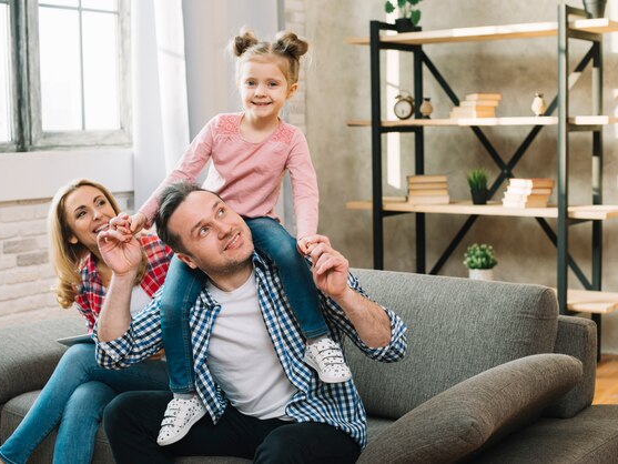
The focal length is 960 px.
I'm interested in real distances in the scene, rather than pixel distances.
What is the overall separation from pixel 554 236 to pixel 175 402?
9.89 feet

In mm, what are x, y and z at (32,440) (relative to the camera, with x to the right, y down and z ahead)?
(-737, 555, 2573)

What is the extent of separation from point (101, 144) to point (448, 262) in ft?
6.62

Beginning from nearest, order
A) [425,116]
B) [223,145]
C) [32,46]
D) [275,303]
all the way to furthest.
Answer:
1. [275,303]
2. [223,145]
3. [32,46]
4. [425,116]

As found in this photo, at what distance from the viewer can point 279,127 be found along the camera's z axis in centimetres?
270

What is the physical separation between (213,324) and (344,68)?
3.57 meters

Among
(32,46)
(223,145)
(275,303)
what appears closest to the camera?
(275,303)

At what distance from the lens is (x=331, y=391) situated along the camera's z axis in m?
2.21

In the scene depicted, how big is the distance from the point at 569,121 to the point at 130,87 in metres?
2.08

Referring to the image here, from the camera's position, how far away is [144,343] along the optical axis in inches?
90.3

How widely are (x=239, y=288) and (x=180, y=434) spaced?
0.37 metres

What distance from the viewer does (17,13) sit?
13.6 ft

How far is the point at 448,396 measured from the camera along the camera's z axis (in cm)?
191

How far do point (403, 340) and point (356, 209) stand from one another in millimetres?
3474

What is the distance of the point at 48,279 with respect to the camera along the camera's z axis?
13.7 feet

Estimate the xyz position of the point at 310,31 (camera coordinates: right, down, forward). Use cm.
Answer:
(1, -116, 559)

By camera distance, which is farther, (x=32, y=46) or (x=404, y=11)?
(x=404, y=11)

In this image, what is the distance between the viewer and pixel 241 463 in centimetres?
222

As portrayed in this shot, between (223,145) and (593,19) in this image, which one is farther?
(593,19)

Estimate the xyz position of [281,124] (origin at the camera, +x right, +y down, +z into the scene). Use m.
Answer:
(-0.08, -0.30, 2.71)

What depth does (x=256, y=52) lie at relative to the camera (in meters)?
2.60

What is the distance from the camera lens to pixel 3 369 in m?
2.84

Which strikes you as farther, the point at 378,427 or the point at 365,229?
the point at 365,229
